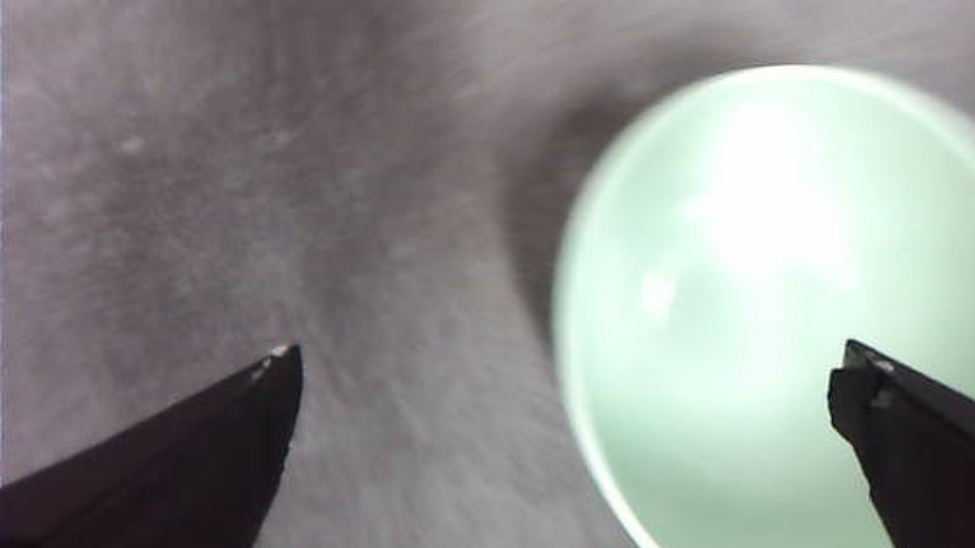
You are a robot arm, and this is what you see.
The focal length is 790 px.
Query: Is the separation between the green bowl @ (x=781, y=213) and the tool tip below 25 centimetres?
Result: Yep.
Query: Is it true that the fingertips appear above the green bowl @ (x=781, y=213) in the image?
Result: Nope.
